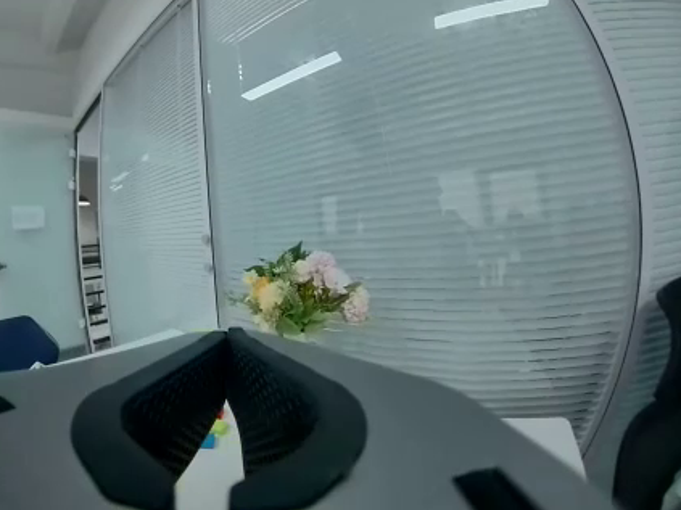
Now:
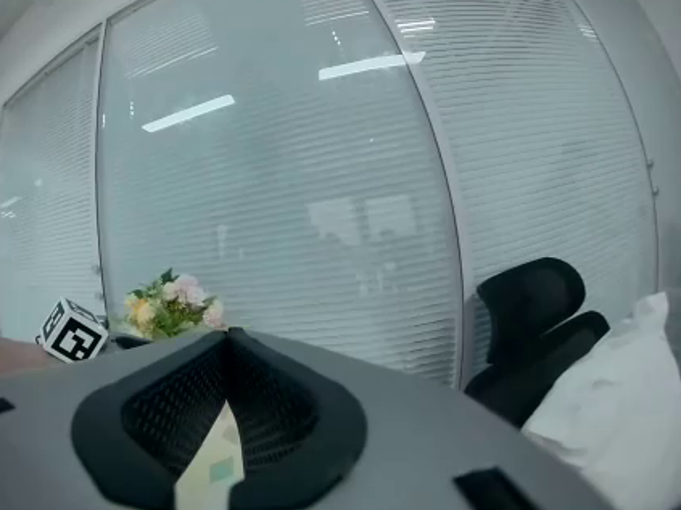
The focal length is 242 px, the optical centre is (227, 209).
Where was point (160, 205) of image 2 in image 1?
[281, 168]
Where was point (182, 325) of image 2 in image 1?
[316, 316]
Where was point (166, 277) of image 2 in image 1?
[295, 253]
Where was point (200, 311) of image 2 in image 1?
[339, 298]
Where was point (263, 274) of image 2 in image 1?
[414, 255]
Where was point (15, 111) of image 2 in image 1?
[116, 88]
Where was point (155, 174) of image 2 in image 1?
[274, 133]
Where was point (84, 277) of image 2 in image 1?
[193, 247]
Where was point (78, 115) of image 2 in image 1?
[180, 81]
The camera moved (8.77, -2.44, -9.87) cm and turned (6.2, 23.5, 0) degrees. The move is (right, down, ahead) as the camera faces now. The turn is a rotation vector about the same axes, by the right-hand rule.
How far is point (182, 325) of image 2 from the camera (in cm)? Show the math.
Match in image 1: (316, 316)
Lens distortion: too large to triangulate
Depth ≈ 49.2 cm
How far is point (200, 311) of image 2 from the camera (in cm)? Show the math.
Match in image 1: (339, 298)
Lens distortion: too large to triangulate
Depth ≈ 50.8 cm
